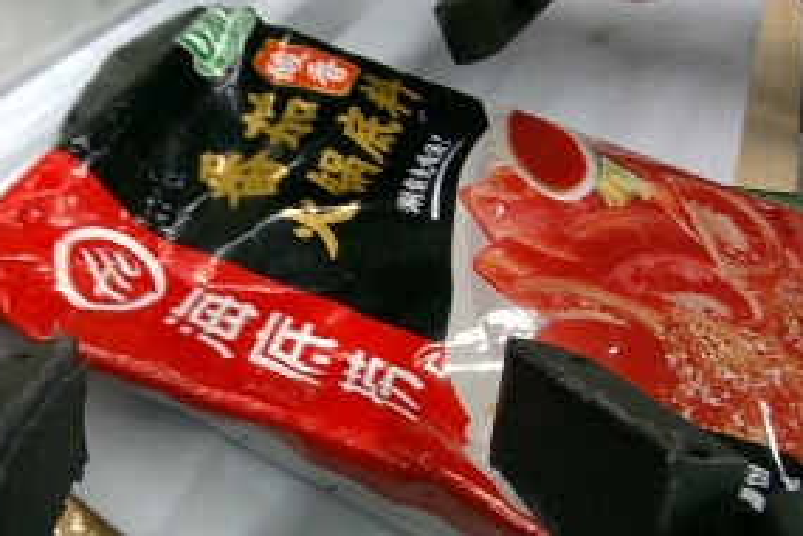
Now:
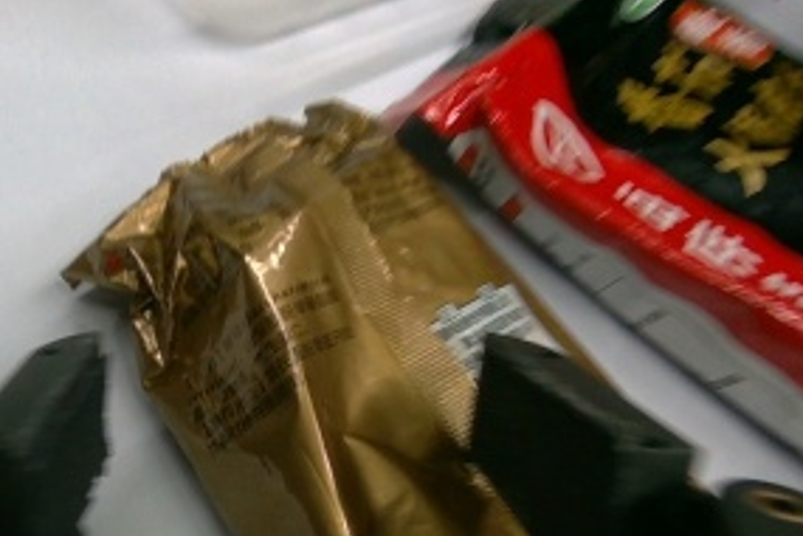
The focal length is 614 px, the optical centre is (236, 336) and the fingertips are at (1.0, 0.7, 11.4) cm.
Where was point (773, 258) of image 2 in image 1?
[350, 337]
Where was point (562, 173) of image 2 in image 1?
[101, 310]
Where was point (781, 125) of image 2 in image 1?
[364, 161]
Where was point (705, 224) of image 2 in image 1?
[274, 318]
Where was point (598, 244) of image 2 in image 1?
[149, 386]
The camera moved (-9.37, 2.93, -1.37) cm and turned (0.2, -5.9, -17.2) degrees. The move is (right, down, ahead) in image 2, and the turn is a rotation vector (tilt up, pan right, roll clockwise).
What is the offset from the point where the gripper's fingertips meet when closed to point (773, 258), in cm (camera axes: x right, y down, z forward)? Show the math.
In image 1: (350, 337)
Lens distortion: small
Without the rotation = (350, 337) rotated by (-0.2, 5.9, 17.2) degrees = (410, 383)
Parallax in x = 410 - 773 = -363 px
Pixels from centre = 410 - 236 = 174 px
Depth = (focal length * move right - pixels from centre * move ahead) / parallax = (614 * (-9.37) - 174 * (-1.37)) / (-363) = (-5753.18 - (-238.38)) / (-363) = -5514.8 / (-363) = 15.2 cm
Right of the camera = (x - centre x) * depth / focal length = (773 - 236) * 15.2 / 614 = 13.3 cm
Down from the camera = (y - centre y) * depth / focal length = (258 - 336) * 15.2 / 614 = -1.9 cm
From the fingertips = (right, down, depth) - fingertips = (13.3, -1.9, 15.2) - (1.0, 0.7, 11.4) = (12.3, -2.6, 3.8) cm
Between the fingers? no
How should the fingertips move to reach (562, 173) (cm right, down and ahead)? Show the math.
In image 1: (101, 310)
Lens distortion: small
Without the rotation = (101, 310) rotated by (-0.2, 5.9, 17.2) degrees = (178, 284)
Parallax in x = 178 - 562 = -384 px
Pixels from centre = 178 - 236 = -58 px
Depth = (focal length * move right - pixels from centre * move ahead) / parallax = (614 * (-9.37) - (-58) * (-1.37)) / (-384) = (-5753.18 - 79.46) / (-384) = -5832.64 / (-384) = 15.2 cm
Right of the camera = (x - centre x) * depth / focal length = (562 - 236) * 15.2 / 614 = 8.1 cm
Down from the camera = (y - centre y) * depth / focal length = (173 - 336) * 15.2 / 614 = -4.0 cm
From the fingertips = (right, down, depth) - fingertips = (8.1, -4.0, 15.2) - (1.0, 0.7, 11.4) = (7.1, -4.7, 3.8) cm
Between the fingers? no
